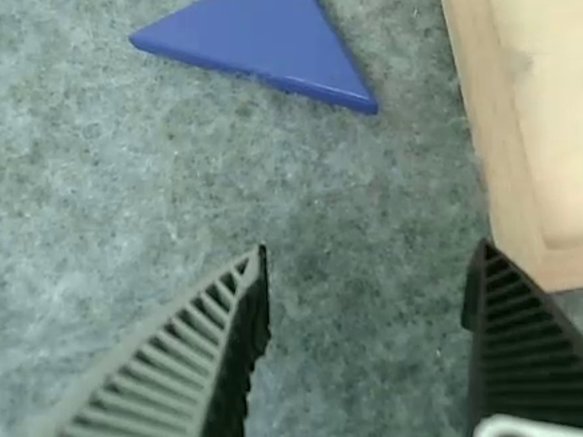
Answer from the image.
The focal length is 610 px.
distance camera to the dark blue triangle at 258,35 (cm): 13
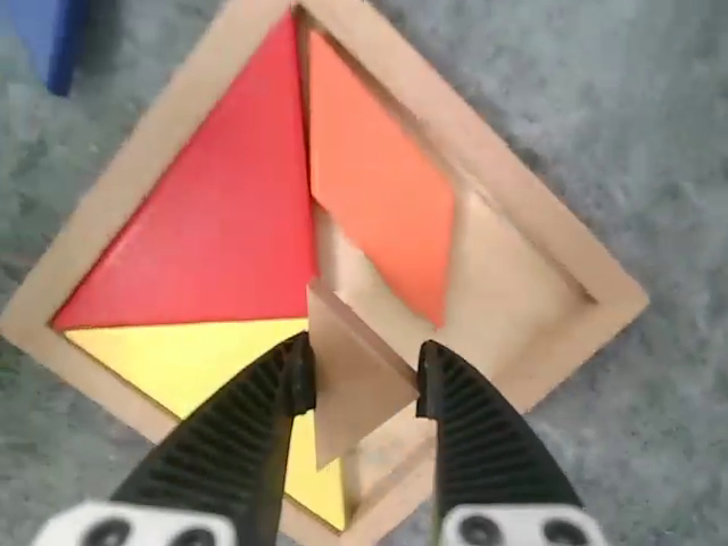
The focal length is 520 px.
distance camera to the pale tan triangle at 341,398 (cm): 12
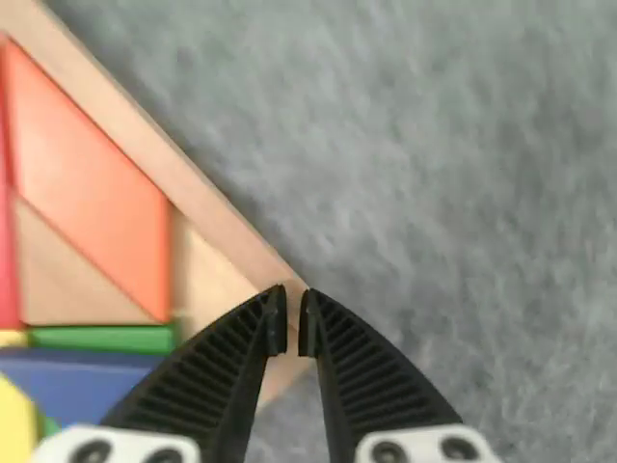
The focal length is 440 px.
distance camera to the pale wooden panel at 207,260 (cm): 13
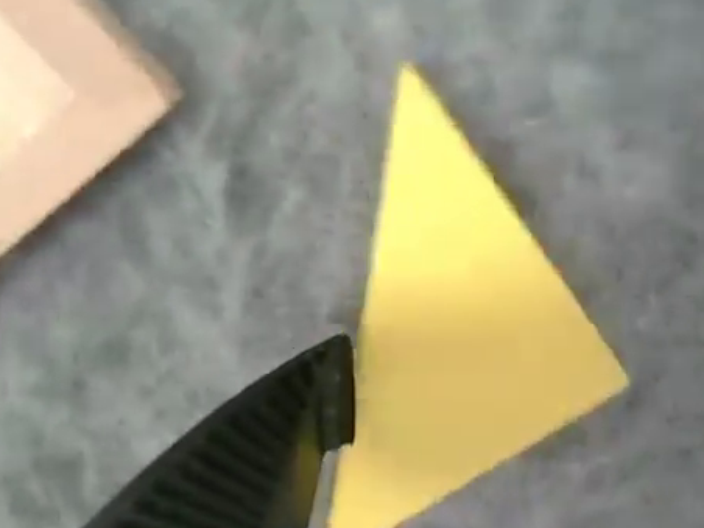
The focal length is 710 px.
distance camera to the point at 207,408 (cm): 14
